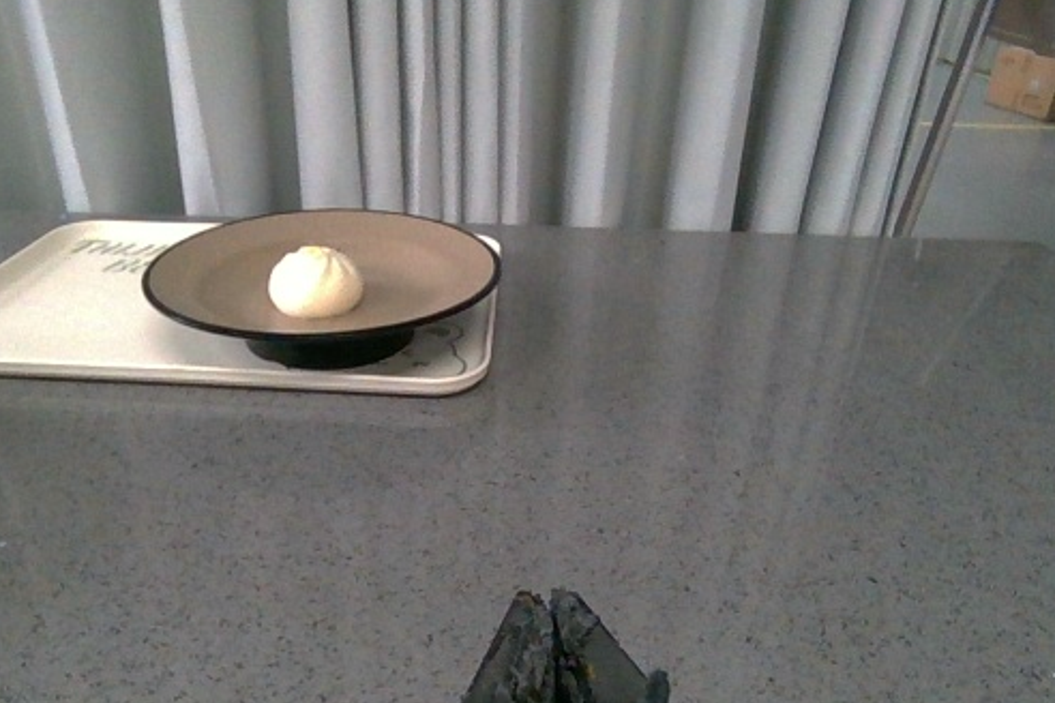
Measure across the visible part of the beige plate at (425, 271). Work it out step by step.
Physical size ≈ 21.7 cm
Edge pixels: (144, 275), (498, 275)
Apparent size = 498 - 144 = 354 px
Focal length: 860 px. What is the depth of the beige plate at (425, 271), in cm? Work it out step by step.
Depth = focal length × physical size / apparent size = 860 × 21.7 / 354 = 52.7 cm
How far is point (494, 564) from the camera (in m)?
0.365
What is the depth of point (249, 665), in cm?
31.4
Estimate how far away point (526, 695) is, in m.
0.078
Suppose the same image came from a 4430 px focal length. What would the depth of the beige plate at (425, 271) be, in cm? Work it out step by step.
Depth = focal length × physical size / apparent size = 4430 × 21.7 / 354 = 271.6 cm
